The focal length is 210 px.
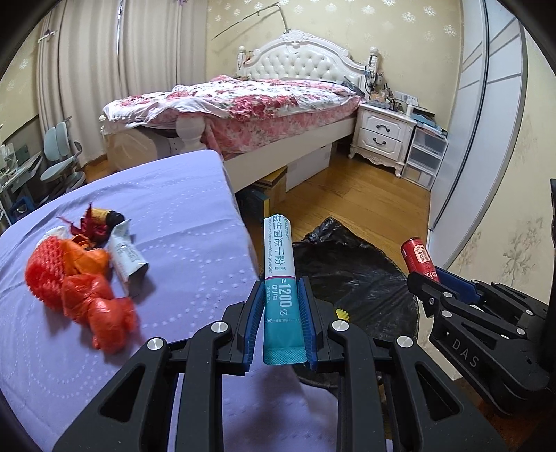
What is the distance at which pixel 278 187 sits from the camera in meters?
1.14

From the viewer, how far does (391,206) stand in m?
1.32

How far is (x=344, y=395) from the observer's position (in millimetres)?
47

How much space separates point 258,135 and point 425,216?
49.57 inches

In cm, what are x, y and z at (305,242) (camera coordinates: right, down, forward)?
(4.7, 1.6, 38.6)

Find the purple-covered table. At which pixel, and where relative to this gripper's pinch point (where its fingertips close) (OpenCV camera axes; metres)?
(181, 209), offset (-0.118, -0.065, 0.106)

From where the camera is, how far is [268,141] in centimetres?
89.8

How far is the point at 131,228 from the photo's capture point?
0.696 ft

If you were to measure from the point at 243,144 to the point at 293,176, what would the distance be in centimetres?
56.3

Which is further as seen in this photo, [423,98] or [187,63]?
[187,63]

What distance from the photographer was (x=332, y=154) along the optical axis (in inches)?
70.72

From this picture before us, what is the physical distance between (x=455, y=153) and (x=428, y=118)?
2.175 feet

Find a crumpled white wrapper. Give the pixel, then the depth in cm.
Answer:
(127, 256), 15.1 cm

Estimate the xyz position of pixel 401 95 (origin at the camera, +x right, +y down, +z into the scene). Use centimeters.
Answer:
(121.7, -137.7, 152.8)

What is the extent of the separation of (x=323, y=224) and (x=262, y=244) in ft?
2.10

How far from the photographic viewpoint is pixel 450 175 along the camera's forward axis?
1026 millimetres

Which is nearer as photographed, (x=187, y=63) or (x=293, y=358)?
(x=293, y=358)

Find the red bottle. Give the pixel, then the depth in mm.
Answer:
[417, 257], 151 mm

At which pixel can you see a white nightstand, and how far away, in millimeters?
[382,136], 1550 millimeters

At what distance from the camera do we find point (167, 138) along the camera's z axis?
741mm

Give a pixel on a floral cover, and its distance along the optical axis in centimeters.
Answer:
(250,101), 70.2 centimeters

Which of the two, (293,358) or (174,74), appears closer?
(293,358)
